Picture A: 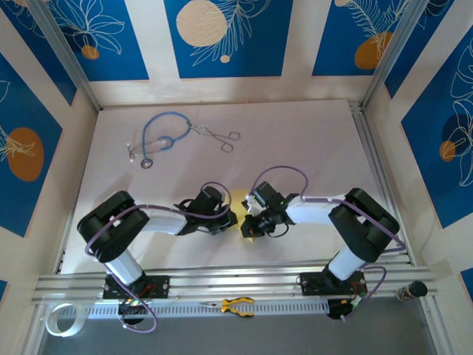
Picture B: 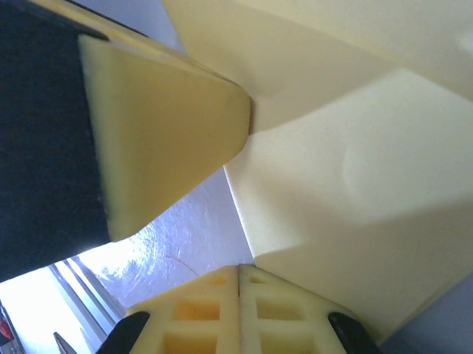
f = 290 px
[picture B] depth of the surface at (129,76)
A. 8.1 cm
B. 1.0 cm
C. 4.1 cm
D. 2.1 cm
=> C
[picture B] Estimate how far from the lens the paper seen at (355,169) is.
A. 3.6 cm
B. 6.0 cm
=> B
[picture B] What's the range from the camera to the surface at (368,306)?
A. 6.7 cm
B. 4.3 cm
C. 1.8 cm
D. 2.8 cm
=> A
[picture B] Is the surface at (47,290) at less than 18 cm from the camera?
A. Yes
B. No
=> B
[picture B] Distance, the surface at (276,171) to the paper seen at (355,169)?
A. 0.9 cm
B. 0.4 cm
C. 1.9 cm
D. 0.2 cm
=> C
